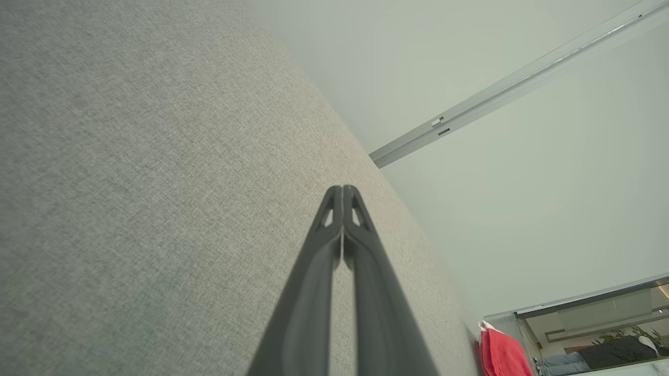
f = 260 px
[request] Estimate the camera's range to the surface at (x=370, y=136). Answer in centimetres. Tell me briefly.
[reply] I'd say 80.5 centimetres.
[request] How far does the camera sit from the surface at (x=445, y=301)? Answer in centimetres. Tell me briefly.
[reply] Maybe 43.6 centimetres.
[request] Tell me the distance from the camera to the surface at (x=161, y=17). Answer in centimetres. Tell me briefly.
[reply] 20.8 centimetres.
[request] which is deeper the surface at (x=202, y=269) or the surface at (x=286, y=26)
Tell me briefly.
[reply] Farther: the surface at (x=286, y=26)
